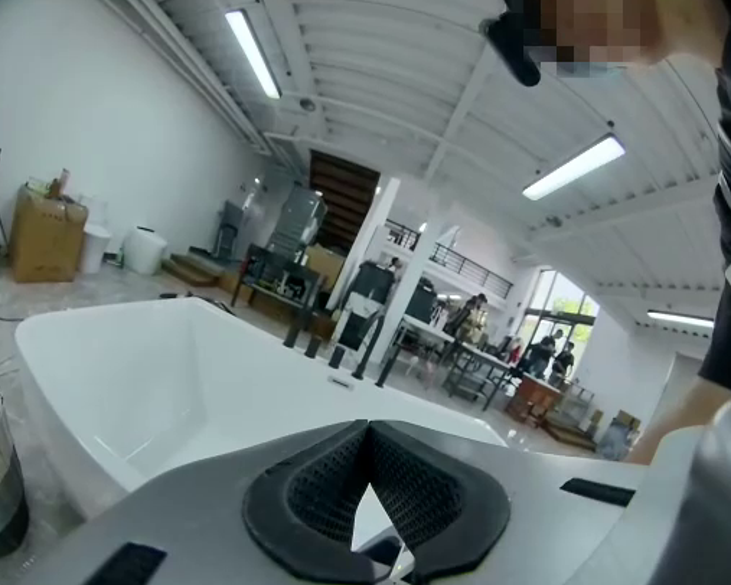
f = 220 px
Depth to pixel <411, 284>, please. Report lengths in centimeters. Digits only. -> 299.1
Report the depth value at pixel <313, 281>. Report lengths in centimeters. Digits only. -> 255.5
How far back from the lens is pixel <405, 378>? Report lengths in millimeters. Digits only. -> 2869
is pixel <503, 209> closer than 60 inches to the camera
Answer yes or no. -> No.
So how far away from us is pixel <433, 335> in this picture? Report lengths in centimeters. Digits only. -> 287.3
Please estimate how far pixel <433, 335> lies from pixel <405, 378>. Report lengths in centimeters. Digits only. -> 71.6
